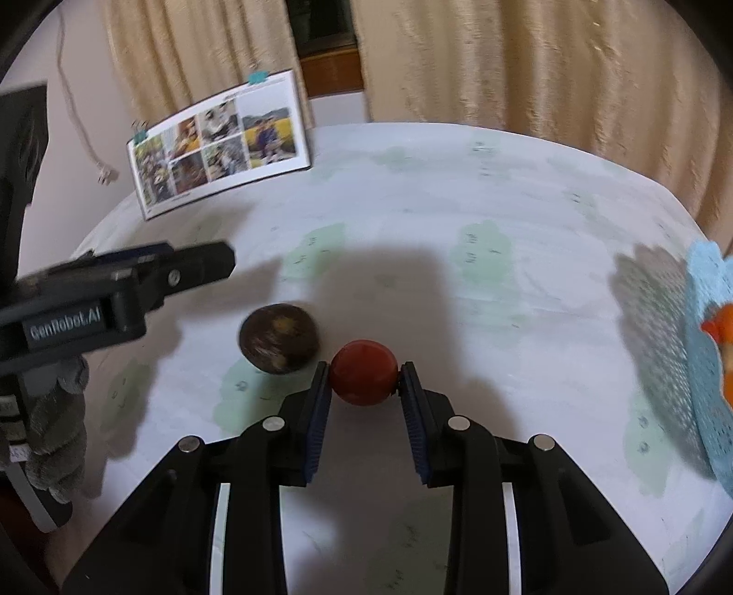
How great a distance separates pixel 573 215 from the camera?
0.201 metres

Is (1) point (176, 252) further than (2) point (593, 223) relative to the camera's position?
No

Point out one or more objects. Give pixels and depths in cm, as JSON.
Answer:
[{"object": "dark brown round fruit", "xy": [279, 338], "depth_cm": 12.8}, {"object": "round red fruit", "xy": [363, 371], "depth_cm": 10.5}]

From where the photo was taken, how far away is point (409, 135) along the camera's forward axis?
340 millimetres

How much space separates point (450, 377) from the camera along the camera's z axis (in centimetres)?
12.6

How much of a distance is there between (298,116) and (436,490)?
1.260 ft

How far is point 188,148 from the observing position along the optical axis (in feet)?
0.985

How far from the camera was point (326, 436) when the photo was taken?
114 millimetres

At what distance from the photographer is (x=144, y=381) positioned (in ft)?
0.467

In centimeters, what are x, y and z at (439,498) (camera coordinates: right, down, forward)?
(2.9, 8.0, 8.9)

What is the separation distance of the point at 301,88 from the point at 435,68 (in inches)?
12.26

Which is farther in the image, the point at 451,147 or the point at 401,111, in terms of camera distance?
the point at 401,111

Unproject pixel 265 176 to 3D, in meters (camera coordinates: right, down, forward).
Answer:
(-0.133, -0.160, 0.334)

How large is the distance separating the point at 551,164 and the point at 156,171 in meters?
0.553

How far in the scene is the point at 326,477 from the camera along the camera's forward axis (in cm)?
10.1

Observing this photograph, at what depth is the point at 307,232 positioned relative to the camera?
8.89 inches

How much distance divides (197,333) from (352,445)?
12.8 cm

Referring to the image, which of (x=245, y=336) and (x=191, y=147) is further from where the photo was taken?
(x=191, y=147)
